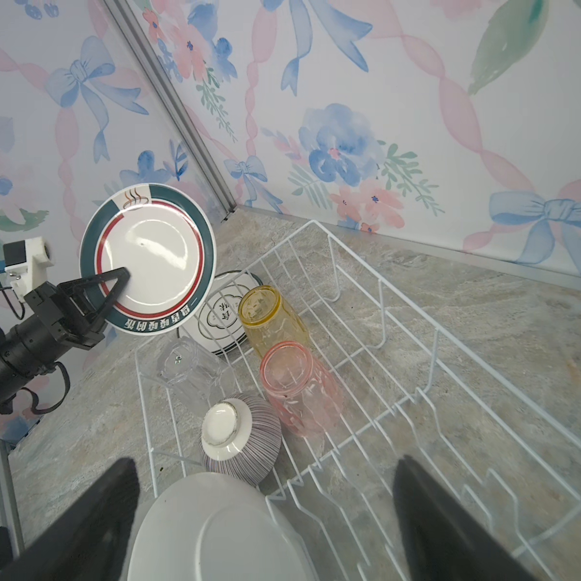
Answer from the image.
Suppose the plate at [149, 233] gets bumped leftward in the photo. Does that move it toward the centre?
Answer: No.
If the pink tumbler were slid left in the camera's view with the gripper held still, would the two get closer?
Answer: Yes.
